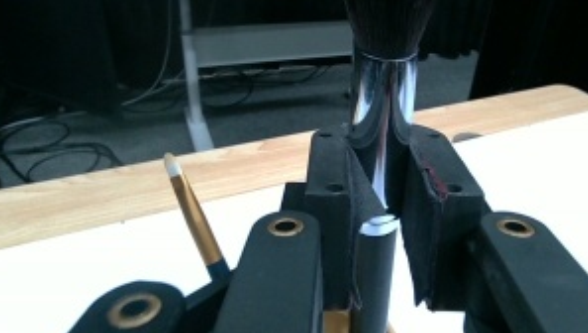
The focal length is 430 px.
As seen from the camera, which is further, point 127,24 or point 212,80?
point 212,80

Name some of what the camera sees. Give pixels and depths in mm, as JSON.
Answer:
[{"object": "makeup brush", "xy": [389, 52], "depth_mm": 81}]

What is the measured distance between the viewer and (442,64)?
8.230 feet

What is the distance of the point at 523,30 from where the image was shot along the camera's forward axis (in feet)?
4.419

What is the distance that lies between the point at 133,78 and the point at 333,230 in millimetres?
1856

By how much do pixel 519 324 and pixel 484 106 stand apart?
518mm

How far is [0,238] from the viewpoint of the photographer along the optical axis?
327mm

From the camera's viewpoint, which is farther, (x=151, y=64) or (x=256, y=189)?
(x=151, y=64)

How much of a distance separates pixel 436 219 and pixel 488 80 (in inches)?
63.00

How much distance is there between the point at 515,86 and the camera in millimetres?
1433

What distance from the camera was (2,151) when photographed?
160.4 centimetres

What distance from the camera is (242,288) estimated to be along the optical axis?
60 mm

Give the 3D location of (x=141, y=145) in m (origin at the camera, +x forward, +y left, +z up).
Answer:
(1.675, 0.570, 0.081)

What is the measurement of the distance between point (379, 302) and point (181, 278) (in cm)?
21.0

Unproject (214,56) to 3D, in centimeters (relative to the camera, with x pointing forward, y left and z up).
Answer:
(166.3, 30.1, 42.4)

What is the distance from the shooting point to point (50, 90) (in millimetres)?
1581

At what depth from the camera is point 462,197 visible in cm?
7.4
